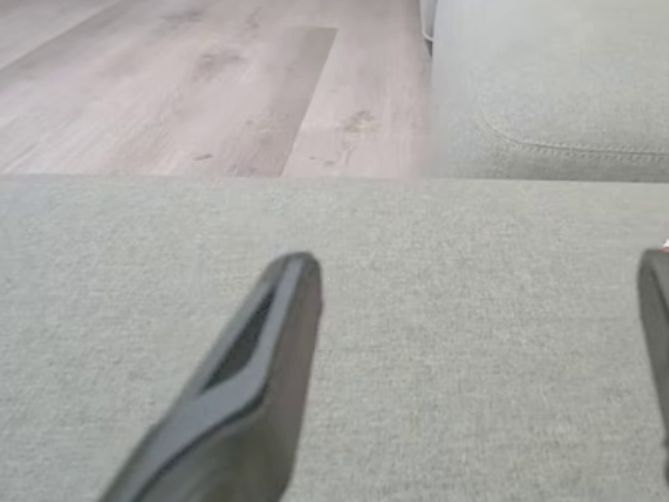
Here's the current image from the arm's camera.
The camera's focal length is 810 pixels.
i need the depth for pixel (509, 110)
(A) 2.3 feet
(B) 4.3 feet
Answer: A
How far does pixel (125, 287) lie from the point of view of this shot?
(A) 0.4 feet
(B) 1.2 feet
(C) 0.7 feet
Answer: B
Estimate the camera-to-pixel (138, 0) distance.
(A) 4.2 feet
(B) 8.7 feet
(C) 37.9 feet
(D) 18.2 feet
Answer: B
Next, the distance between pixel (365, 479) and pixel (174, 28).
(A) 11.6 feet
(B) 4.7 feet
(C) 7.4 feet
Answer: C
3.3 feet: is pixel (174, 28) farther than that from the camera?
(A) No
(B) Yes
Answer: B
